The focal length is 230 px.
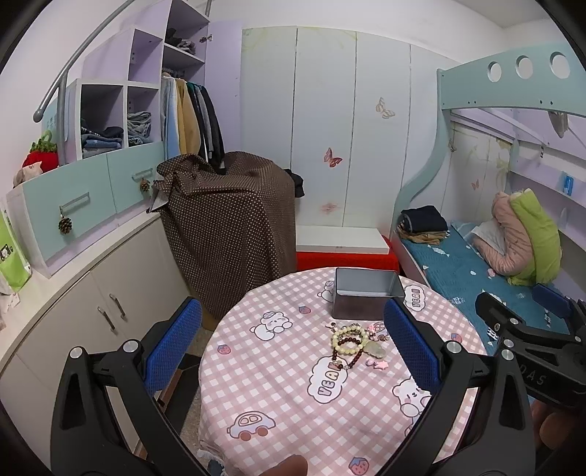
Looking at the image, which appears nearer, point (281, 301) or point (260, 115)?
point (281, 301)

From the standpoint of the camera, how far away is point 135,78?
71.7cm

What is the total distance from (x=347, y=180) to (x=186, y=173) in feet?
3.39

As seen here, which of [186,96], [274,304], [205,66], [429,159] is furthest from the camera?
[429,159]

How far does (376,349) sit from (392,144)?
139.7cm

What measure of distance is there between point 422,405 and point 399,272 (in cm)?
123.4

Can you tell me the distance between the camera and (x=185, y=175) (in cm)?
88.7

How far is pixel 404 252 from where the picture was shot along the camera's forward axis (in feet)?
4.37

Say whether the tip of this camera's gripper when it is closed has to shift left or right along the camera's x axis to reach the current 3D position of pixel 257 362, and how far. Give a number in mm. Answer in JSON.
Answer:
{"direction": "left", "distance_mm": 62}

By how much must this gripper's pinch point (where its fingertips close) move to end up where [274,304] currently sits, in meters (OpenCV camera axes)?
(-0.042, 0.118, 0.348)

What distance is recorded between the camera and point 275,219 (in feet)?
3.09

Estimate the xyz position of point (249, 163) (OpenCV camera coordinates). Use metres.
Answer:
(-0.247, -0.409, 1.218)

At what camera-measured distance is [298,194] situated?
1395 millimetres

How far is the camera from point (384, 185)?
4.834 ft

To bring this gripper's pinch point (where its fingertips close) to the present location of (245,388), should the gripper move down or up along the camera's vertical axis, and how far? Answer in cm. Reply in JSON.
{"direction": "down", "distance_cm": 20.7}

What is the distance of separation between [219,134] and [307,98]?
61.1 centimetres

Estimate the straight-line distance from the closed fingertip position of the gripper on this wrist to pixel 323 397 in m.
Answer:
0.27

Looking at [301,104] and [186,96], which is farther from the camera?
[301,104]

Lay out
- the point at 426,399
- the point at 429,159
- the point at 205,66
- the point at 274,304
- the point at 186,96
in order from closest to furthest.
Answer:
the point at 426,399 → the point at 274,304 → the point at 186,96 → the point at 205,66 → the point at 429,159

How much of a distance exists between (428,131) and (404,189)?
0.47 metres

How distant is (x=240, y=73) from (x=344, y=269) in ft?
4.56

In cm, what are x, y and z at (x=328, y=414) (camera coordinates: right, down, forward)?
(5.1, 26.3, 25.0)

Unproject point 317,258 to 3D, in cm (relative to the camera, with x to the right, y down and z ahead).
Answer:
(14.7, 14.0, 136.0)

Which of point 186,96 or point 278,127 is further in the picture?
point 278,127

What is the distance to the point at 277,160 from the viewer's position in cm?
146.3

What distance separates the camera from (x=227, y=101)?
4.050 ft

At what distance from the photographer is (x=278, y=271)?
0.89 metres
